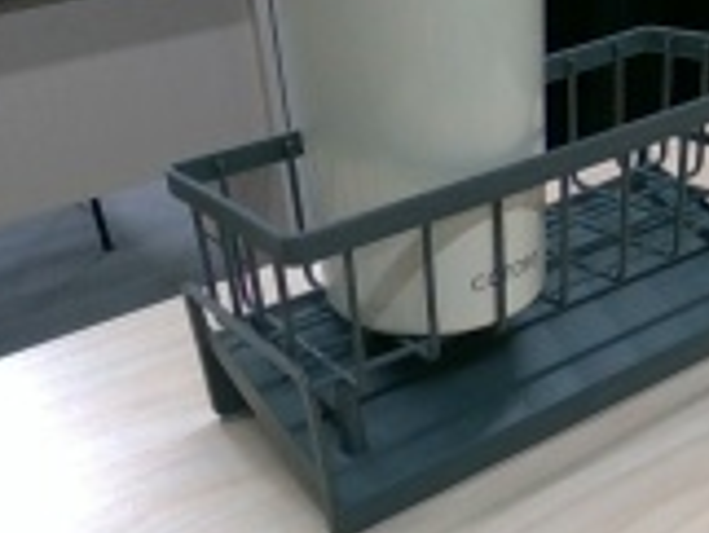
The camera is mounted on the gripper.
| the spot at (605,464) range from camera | 31.5 cm |
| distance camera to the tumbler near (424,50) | 27.0 cm |
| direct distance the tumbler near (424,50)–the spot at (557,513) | 14.6 cm |
